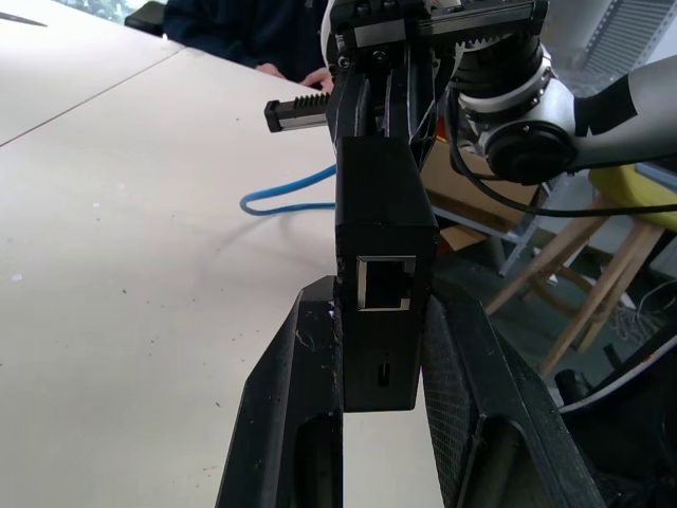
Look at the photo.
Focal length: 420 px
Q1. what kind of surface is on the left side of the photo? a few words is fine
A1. a pale, flat tabletop

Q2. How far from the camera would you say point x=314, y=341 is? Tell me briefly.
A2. Somewhere near 7.0 cm.

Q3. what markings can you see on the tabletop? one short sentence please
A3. it has small dark specks scattered over it and a thin dark seam line running across it.

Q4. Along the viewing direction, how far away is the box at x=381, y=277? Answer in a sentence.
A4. I'd say 8.4 cm.

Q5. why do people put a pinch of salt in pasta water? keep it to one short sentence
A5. it seasons the pasta as it cooks so it doesn't taste bland.

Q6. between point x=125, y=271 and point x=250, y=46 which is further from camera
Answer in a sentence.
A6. The more distant is point x=250, y=46.

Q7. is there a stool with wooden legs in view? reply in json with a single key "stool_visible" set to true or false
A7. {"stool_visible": true}

